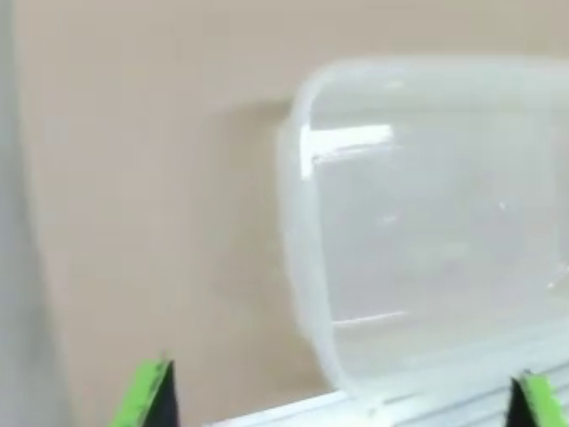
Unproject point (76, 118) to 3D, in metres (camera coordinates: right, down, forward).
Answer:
(-0.144, -0.066, 0.399)

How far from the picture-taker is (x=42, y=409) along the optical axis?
1.173 metres

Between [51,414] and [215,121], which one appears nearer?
[215,121]

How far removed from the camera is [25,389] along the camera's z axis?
1.161m

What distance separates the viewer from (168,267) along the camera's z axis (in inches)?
16.45

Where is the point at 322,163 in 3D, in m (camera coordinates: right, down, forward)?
(0.028, -0.038, 0.454)

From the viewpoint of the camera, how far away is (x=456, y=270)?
1.606 ft

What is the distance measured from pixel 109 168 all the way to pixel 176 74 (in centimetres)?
8.2

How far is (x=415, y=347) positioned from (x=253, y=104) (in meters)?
0.231

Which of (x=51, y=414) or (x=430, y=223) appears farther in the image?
(x=51, y=414)

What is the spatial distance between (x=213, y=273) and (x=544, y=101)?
1.090 feet

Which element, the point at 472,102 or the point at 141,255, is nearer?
the point at 141,255

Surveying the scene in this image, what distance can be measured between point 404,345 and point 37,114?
12.92 inches

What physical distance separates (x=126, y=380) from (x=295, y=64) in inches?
10.34

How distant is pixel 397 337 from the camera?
1.545 ft

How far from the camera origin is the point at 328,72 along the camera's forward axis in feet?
1.153

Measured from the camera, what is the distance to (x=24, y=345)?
1164 mm

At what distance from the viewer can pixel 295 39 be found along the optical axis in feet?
1.478

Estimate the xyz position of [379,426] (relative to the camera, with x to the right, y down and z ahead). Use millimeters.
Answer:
(100, 228, 618)

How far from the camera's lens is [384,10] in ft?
1.561

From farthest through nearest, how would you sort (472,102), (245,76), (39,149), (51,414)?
1. (51,414)
2. (472,102)
3. (245,76)
4. (39,149)

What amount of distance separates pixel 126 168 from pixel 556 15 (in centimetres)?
43.2

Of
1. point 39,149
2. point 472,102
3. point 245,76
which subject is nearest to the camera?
point 39,149
